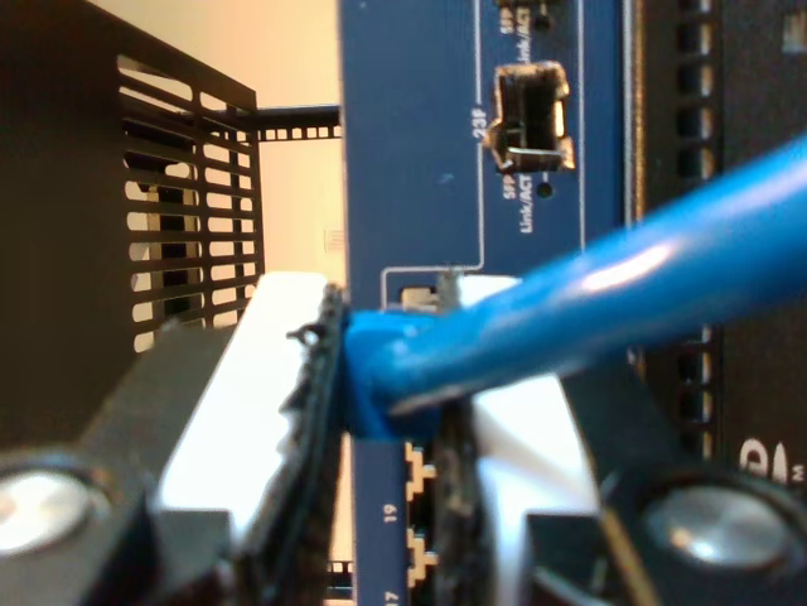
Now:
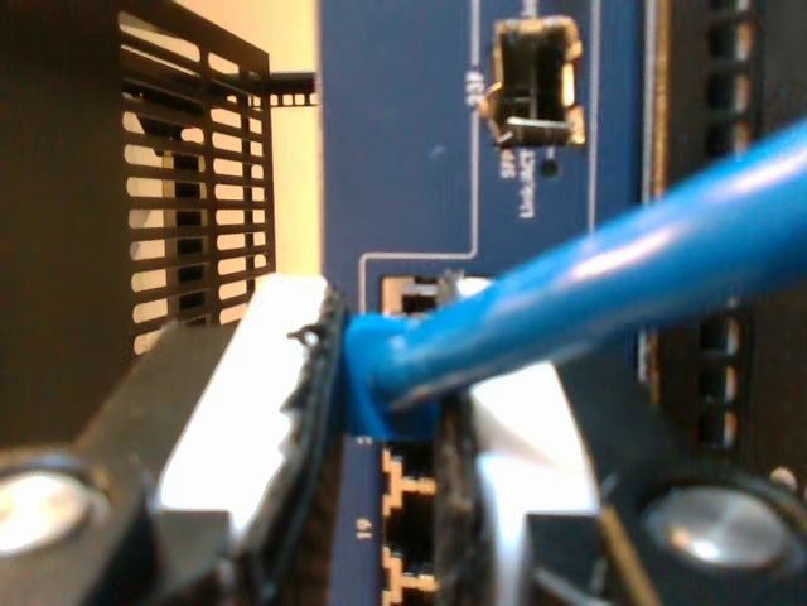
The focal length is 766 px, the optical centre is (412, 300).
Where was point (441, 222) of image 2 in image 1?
[452, 239]
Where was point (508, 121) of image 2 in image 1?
[509, 151]
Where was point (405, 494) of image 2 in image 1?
[425, 481]
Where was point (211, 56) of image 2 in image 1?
[202, 95]
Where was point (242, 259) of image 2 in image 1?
[233, 289]
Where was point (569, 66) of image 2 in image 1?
[558, 103]
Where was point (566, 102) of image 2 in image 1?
[557, 134]
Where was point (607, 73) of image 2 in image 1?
[591, 108]
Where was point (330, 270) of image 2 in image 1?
[354, 285]
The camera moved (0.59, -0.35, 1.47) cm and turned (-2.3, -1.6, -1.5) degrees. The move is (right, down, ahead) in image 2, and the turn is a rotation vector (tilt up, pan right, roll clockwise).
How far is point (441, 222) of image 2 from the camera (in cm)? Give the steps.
Same point in image 1: (452, 239)
Lens distortion: small
Corrected for the turn = (452, 239) rotated by (2.3, 1.6, 1.5) degrees = (476, 209)
Parallax in x = 476 - 441 = 35 px
Pixels from centre = 476 - 412 = 64 px
Depth = (focal length * move right - pixels from centre * move ahead) / parallax = (766 * 0.59 - 64 * 1.47) / 35 = (451.94 - 94.08) / 35 = 357.86 / 35 = 10.2 cm
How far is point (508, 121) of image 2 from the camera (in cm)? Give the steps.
Same point in image 1: (509, 151)
Lens distortion: small
Corrected for the turn = (509, 151) rotated by (2.3, 1.6, 1.5) degrees = (536, 121)
Parallax in x = 536 - 508 = 28 px
Pixels from centre = 536 - 412 = 124 px
Depth = (focal length * move right - pixels from centre * move ahead) / parallax = (766 * 0.59 - 124 * 1.47) / 28 = (451.94 - 182.28) / 28 = 269.66 / 28 = 9.6 cm
